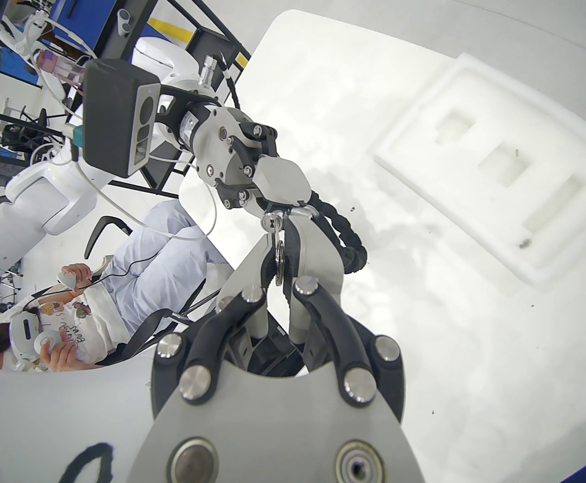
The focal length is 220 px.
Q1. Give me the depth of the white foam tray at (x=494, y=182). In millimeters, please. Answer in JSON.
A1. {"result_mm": 306}

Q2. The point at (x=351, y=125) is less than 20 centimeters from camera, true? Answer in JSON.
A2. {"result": false}

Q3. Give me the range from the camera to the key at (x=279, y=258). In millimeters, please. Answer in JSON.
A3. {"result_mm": 117}

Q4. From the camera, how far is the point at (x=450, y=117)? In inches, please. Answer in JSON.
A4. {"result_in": 13.1}

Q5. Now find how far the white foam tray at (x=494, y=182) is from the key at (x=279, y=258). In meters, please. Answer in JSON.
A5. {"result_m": 0.376}

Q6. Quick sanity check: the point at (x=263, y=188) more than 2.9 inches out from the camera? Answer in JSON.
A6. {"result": true}

